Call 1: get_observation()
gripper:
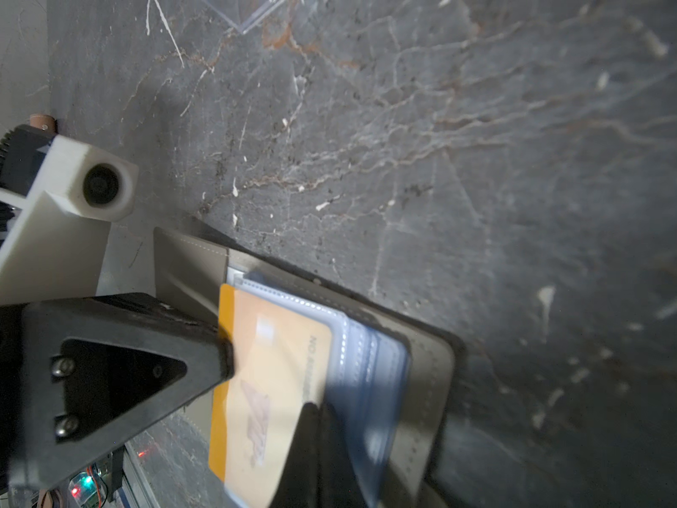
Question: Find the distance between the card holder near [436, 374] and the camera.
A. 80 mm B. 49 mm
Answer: A. 80 mm

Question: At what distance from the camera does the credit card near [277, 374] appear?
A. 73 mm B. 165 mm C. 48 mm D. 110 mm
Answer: D. 110 mm

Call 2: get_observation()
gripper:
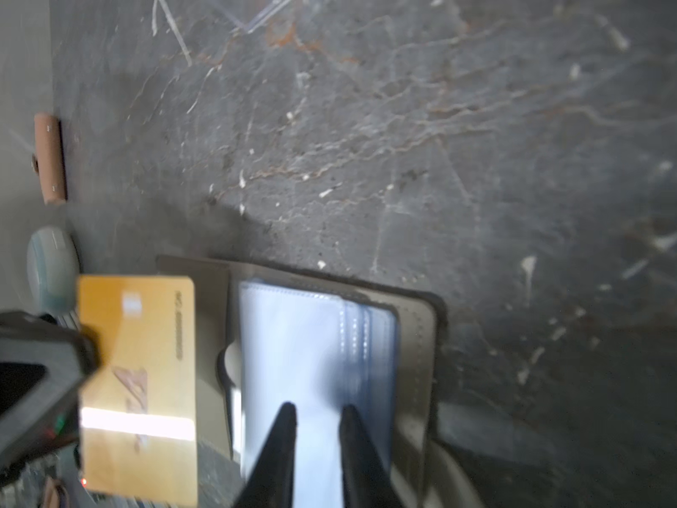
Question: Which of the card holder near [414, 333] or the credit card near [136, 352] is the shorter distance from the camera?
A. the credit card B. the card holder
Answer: B. the card holder

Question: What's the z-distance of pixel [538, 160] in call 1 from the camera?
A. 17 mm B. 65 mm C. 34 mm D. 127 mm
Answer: B. 65 mm

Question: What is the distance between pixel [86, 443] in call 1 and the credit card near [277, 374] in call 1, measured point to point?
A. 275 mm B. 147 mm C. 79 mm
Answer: C. 79 mm

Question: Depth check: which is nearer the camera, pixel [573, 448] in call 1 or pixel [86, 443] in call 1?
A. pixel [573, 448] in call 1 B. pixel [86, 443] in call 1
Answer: A. pixel [573, 448] in call 1

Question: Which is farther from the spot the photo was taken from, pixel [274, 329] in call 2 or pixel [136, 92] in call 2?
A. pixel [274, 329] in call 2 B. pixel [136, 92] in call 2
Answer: B. pixel [136, 92] in call 2

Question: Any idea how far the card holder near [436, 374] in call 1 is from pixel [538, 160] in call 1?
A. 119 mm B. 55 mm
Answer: B. 55 mm

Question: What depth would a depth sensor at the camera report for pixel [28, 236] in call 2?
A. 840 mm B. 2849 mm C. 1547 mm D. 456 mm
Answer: D. 456 mm

